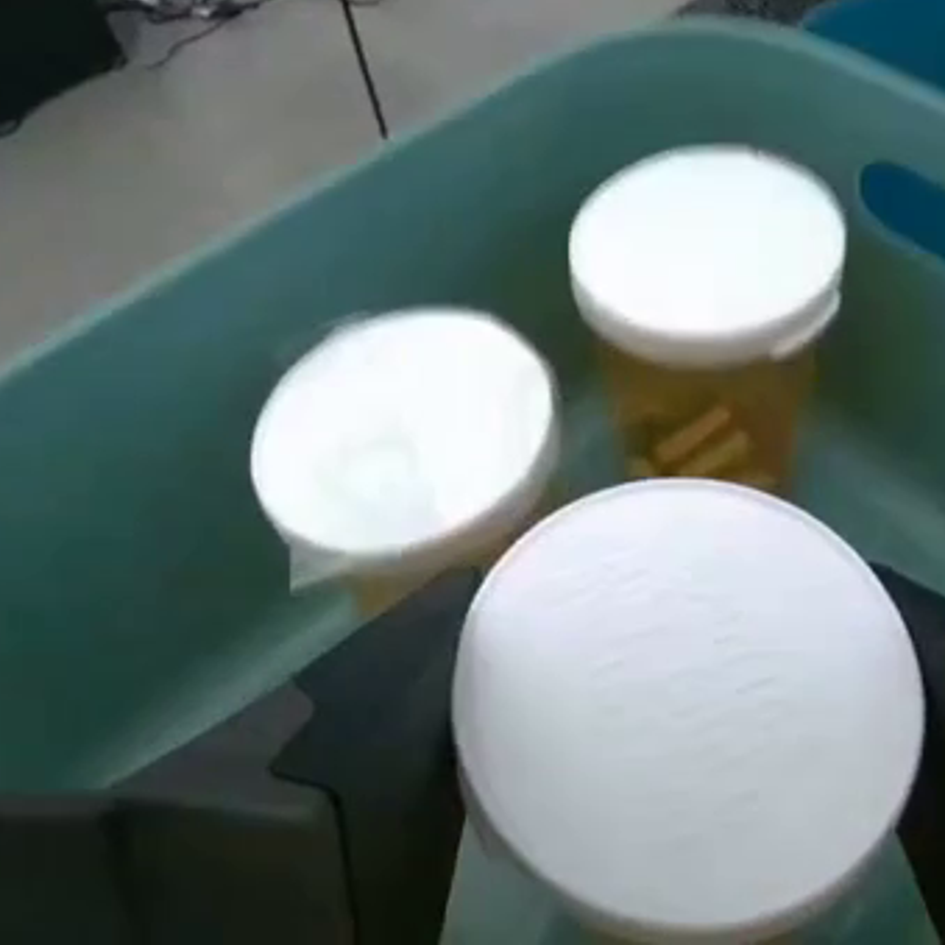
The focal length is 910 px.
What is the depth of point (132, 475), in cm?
14.8
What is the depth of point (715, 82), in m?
0.16
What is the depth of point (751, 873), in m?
0.07
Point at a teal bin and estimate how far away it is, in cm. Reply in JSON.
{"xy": [54, 525], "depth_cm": 14.3}
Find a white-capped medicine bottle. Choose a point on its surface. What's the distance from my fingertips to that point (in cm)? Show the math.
Where the fingertips would meet: at (670, 609), depth ≈ 11.0 cm
White-capped medicine bottle: at (684, 673), depth ≈ 8.2 cm
Forward = object depth − fingertip depth = 8.2 − 11.0 = -2.8 cm
Right of the fingertips ≈ -0.1 cm
Down from the fingertips ≈ 0.1 cm
Straight-line distance = √(forward² + right² + down²) = √((-2.8)² + (-0.1)² + 0.1²) = 2.8 cm
